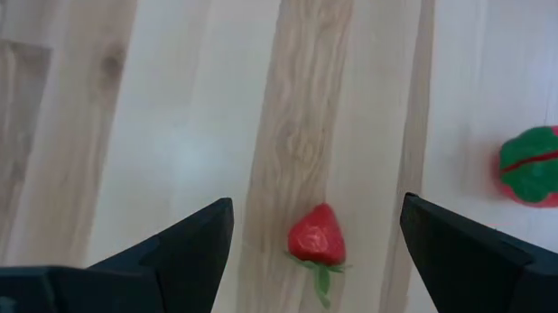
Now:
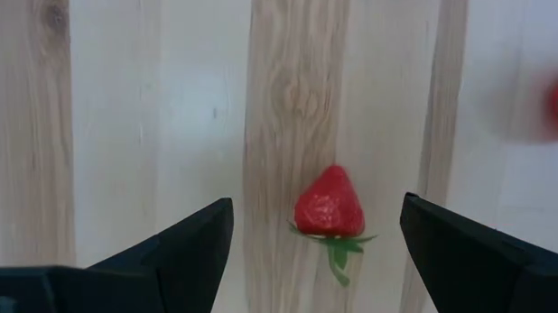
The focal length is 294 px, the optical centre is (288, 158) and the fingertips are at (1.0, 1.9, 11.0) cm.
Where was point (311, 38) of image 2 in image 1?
[312, 101]
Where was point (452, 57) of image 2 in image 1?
[419, 127]
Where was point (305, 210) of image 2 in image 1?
[297, 237]
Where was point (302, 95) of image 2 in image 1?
[302, 144]
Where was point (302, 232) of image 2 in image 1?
[294, 255]
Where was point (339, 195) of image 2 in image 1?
[326, 226]
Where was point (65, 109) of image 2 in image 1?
[104, 137]
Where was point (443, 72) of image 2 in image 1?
[412, 137]
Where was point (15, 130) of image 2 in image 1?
[57, 149]
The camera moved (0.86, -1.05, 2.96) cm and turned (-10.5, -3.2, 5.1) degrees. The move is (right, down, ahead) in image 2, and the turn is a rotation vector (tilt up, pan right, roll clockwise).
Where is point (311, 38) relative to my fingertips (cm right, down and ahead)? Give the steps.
Match in image 1: (312, 101)
Lens distortion: small, but the point shifts too little to triangulate reliably
Estimated depth ≈ 13.8 cm
Right of the camera = (x - centre x) · depth / focal length = (311 - 288) · 13.8 / 294 = 1.1 cm
Down from the camera = (y - centre y) · depth / focal length = (38 - 158) · 13.8 / 294 = -5.6 cm
From the fingertips = (right, down, depth) - fingertips = (1.1, -5.6, 13.8) - (1.0, 1.9, 11.0) = (0.1, -7.5, 2.8) cm
Would the fingertips close on that exact spot? no
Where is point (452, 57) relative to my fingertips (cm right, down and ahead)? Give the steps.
Match in image 1: (419, 127)
Lens distortion: small
With the camera's turn undone = (419, 127) rotated by (10.5, 3.2, -5.1) degrees = (439, 56)
Disparity in x = 439 - 452 = -13 px
Pixels from centre = 439 - 288 = 151 px
Depth = (focal length · move right - pixels from centre · move ahead) / disparity = (294 · 0.86 - 151 · 2.96) / (-13) = (252.84 - 446.96) / (-13) = -194.12 / (-13) = 14.9 cm
Right of the camera = (x - centre x) · depth / focal length = (452 - 288) · 14.9 / 294 = 8.3 cm
Down from the camera = (y - centre y) · depth / focal length = (57 - 158) · 14.9 / 294 = -5.1 cm
From the fingertips = (right, down, depth) - fingertips = (8.3, -5.1, 14.9) - (1.0, 1.9, 11.0) = (7.3, -7.0, 3.9) cm
Would the fingertips close on that exact spot? no
